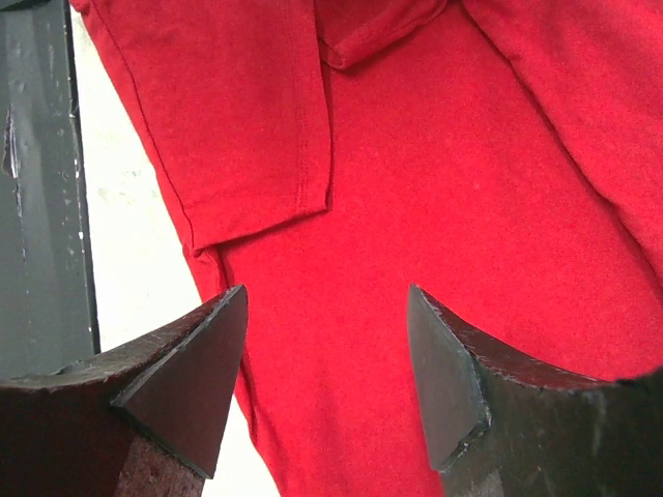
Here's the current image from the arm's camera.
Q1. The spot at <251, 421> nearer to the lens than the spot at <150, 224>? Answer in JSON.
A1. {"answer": true}

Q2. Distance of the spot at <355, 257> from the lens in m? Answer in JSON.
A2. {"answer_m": 0.274}

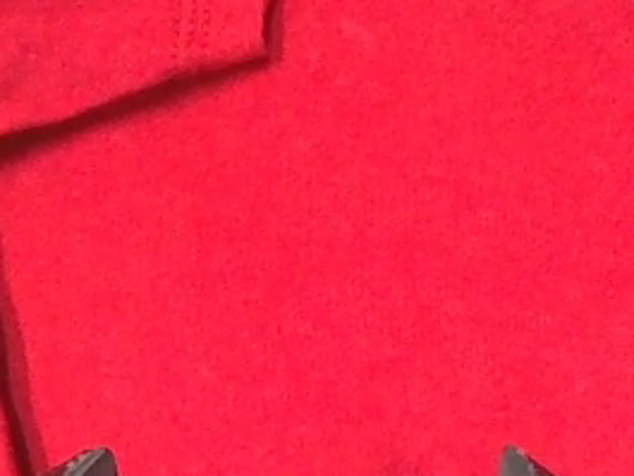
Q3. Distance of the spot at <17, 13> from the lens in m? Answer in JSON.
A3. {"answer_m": 0.245}

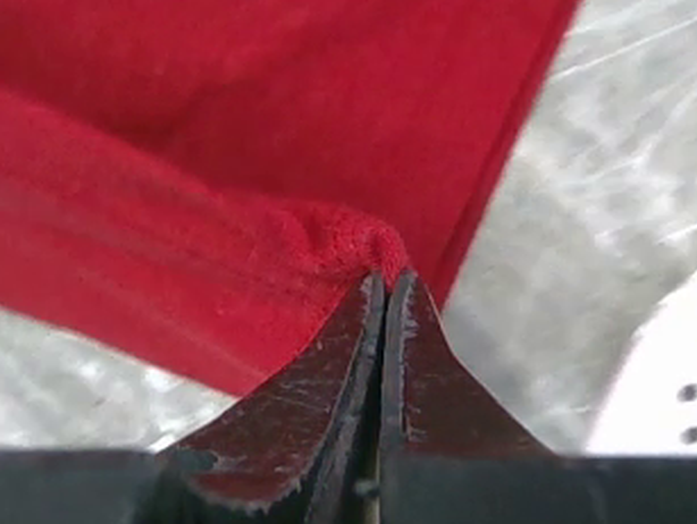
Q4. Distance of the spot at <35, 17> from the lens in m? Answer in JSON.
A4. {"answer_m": 0.248}

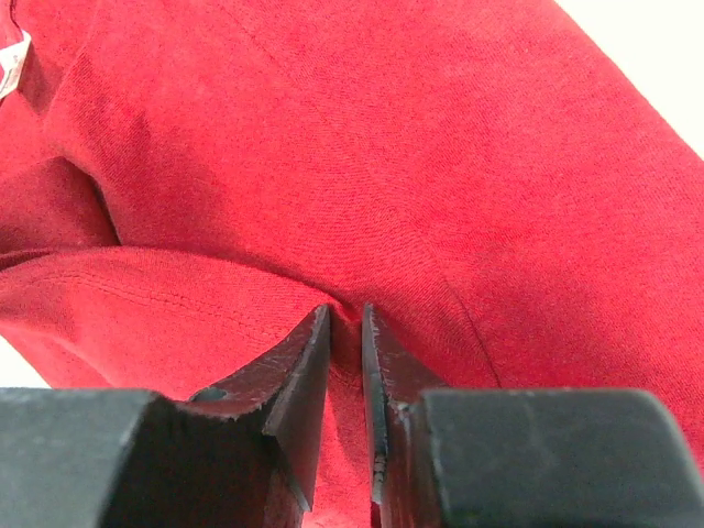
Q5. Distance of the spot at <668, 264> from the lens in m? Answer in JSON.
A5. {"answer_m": 0.120}

